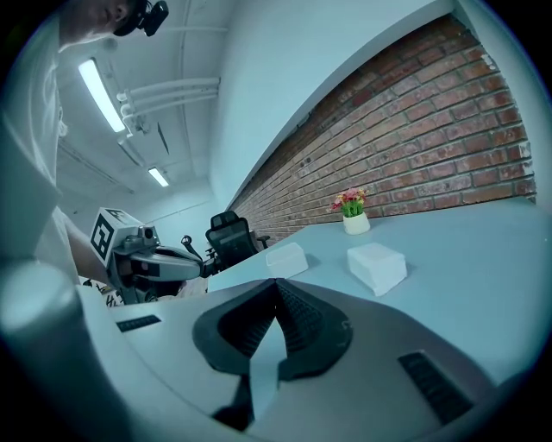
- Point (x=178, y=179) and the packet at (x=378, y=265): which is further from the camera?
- point (x=178, y=179)
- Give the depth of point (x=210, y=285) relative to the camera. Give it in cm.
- 54.3cm
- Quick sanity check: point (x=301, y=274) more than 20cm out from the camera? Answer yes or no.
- yes
